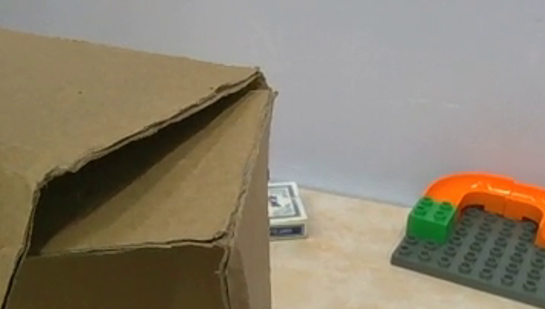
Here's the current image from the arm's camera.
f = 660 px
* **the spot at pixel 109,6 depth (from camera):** 26.3 inches.
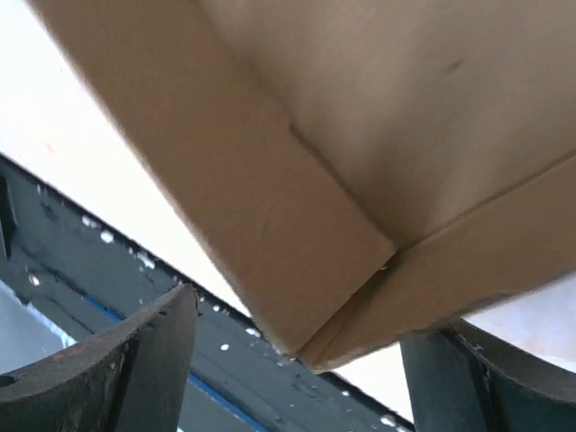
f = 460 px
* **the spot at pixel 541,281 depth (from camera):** 3.4 inches.
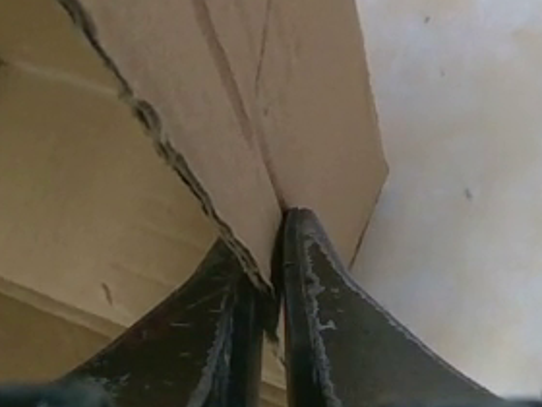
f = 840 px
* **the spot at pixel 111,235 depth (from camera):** 9.1 inches.
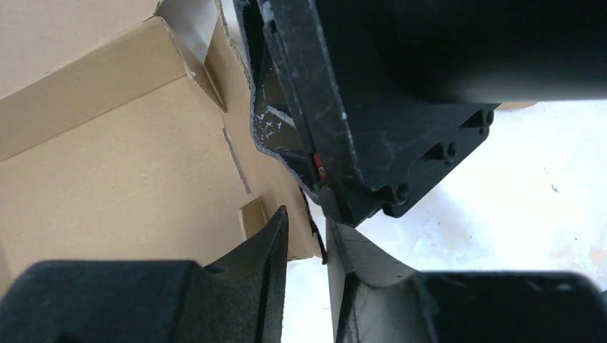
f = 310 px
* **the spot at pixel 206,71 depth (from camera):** 9.6 inches.
